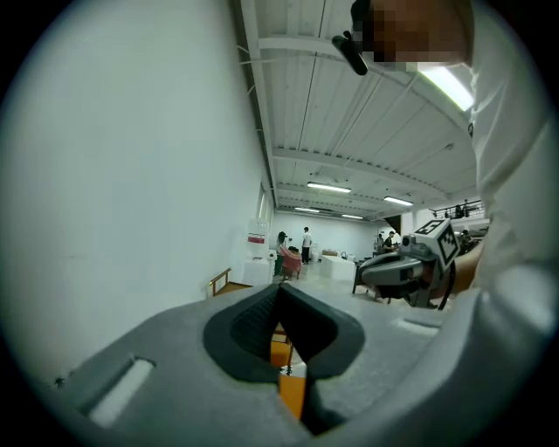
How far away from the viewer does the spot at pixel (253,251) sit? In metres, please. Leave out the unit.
1.53
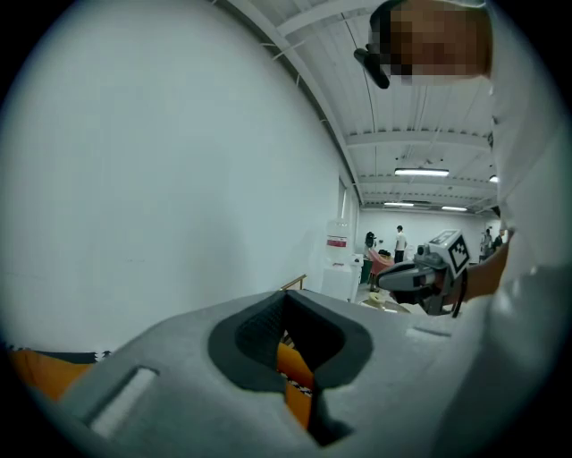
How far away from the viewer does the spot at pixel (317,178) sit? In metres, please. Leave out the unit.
1.54
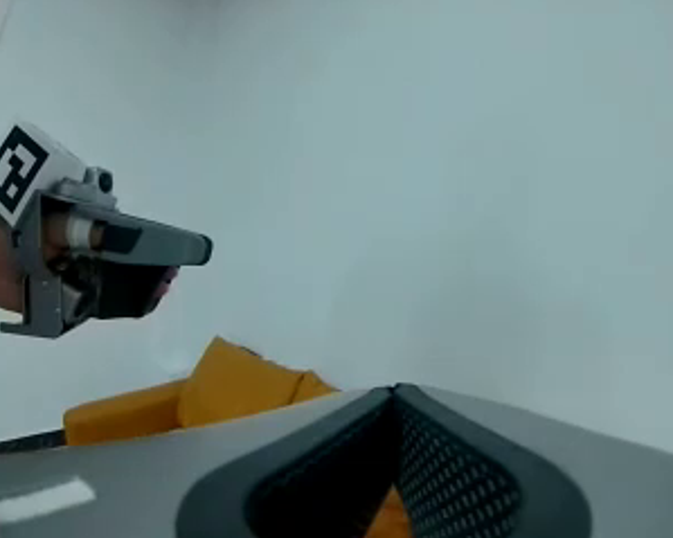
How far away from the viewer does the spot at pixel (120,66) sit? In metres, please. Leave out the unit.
1.44
